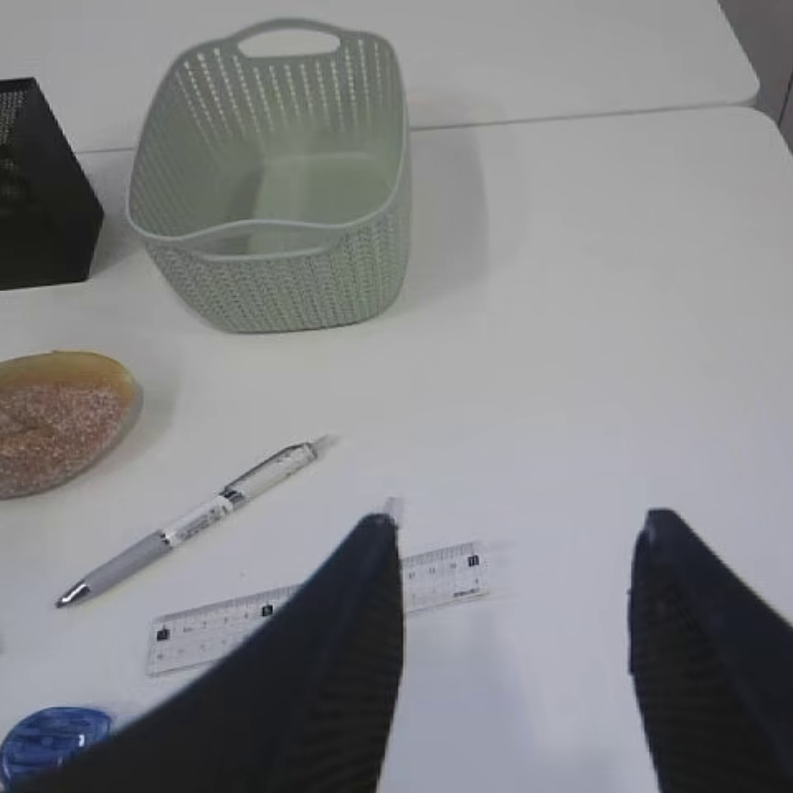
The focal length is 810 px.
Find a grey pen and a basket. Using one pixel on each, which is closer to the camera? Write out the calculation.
Grey pen: at (271, 471), depth ≈ 43.0 cm
Basket: at (43, 207), depth ≈ 49.0 cm
Compare the depths: 43.0 < 49.0
Answer: grey pen
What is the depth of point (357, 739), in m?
0.091
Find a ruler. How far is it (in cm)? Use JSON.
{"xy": [443, 577], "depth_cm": 39.1}
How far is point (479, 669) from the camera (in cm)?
37.0
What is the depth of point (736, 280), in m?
0.529
